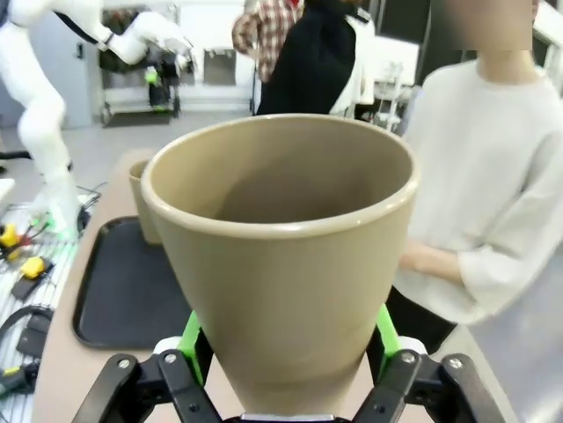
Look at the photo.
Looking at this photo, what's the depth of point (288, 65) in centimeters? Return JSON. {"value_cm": 161}
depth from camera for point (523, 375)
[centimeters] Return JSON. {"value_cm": 126}
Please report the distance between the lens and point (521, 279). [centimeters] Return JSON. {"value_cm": 44}
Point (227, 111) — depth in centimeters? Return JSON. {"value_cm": 404}
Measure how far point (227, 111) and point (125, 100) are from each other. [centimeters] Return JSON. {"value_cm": 142}
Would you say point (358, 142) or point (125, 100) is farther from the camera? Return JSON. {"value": "point (125, 100)"}
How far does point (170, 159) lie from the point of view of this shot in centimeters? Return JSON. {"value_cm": 10}
